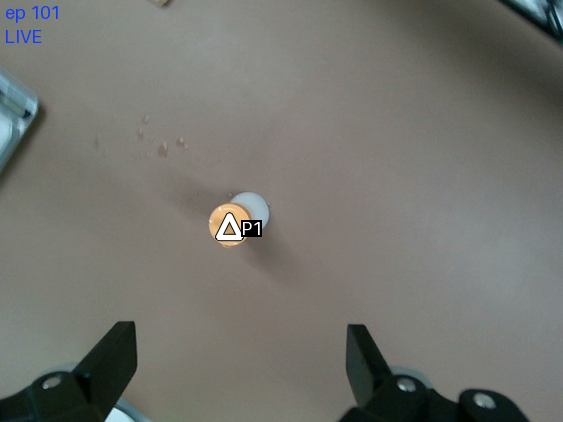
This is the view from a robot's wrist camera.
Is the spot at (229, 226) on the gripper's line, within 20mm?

No.

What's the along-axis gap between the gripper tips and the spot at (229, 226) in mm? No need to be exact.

290mm along the approach axis.

